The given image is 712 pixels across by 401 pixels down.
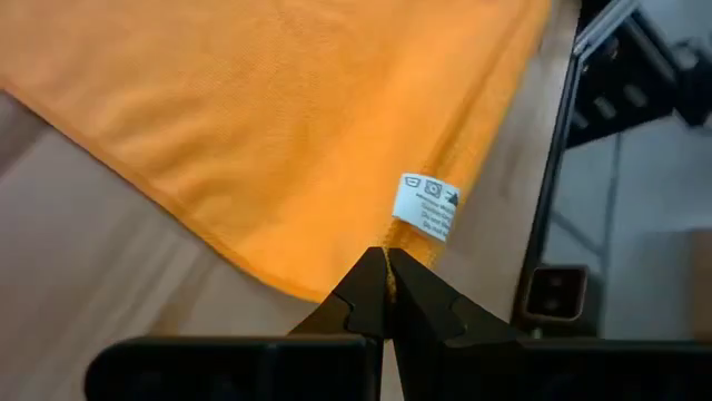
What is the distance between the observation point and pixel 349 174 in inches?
9.59

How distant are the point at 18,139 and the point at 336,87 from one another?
0.594 ft

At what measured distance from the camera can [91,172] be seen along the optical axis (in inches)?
7.09

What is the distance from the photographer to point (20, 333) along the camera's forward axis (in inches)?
6.11

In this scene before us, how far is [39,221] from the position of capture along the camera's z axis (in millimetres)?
166

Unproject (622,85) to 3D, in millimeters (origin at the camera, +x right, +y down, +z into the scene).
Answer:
(427, -193, 577)

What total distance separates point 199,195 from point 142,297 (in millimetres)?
60

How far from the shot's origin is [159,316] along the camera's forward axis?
18.2cm

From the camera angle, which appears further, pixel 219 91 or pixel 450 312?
pixel 219 91

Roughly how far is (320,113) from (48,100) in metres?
0.149

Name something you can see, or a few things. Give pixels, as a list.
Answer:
- care tag [428,207]

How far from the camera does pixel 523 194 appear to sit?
1.148ft

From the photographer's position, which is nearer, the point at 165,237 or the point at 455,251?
the point at 165,237

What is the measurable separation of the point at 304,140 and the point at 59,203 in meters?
0.135

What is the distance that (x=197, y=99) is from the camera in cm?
21.3

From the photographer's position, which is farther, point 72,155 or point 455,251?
point 455,251

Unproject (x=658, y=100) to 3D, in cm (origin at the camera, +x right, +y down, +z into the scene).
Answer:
(49.5, -17.1, 58.9)

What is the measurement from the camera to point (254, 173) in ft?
0.723
